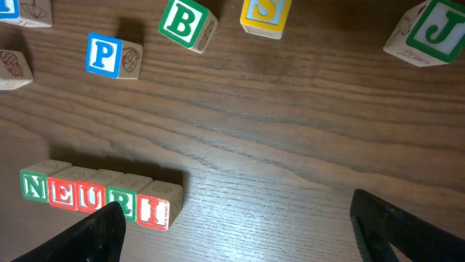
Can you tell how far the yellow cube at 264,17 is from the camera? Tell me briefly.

Maybe 15.6 centimetres.

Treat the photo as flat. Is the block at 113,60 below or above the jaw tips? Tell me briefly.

In the photo, the block at 113,60 is above the jaw tips.

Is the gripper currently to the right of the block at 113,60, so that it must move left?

Yes.

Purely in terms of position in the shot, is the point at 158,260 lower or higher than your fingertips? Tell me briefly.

In the shot, the point at 158,260 appears lower than the fingertips.

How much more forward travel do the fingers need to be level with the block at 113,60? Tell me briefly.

Approximately 11.5 centimetres.

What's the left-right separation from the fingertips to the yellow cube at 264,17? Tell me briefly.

2.2 centimetres right.

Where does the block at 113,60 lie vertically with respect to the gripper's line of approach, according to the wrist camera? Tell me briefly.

Offset is 4.4 centimetres up.

